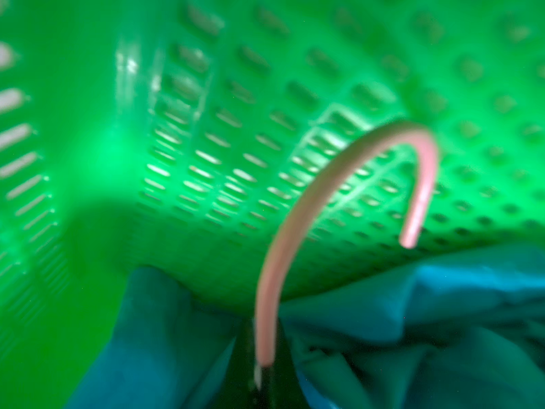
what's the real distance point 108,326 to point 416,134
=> Approx. 17.2 cm.
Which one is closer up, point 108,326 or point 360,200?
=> Point 360,200.
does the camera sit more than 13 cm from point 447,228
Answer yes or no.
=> No.
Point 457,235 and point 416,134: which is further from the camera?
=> Point 457,235.
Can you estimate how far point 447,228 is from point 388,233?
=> Approx. 1.8 cm.
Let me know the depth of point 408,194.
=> Approx. 7.6 cm.
